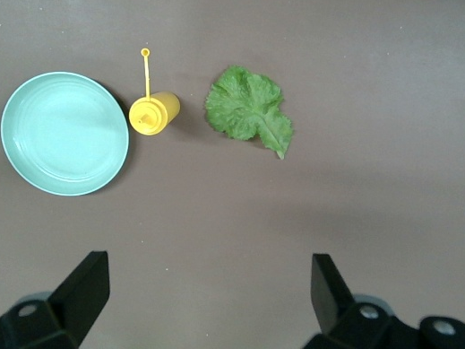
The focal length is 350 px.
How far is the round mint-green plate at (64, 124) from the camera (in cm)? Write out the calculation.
True span ≈ 20.0 cm
Edges: (1, 133), (128, 133)
Span in pixels = 128 - 1 = 127 px
Depth = focal length * true span / span in pixels = 350 * 20.0 / 127 = 55.1 cm
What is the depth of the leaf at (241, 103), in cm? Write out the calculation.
True span ≈ 13.9 cm
Edges: (211, 91), (291, 124)
Span in pixels = sqrt((291 - 211)^2 + (124 - 91)^2) = 87 px
Depth = focal length * true span / span in pixels = 350 * 13.9 / 87 = 55.9 cm
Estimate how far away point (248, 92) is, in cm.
53.8
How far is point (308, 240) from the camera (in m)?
0.605
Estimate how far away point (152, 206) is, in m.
0.591
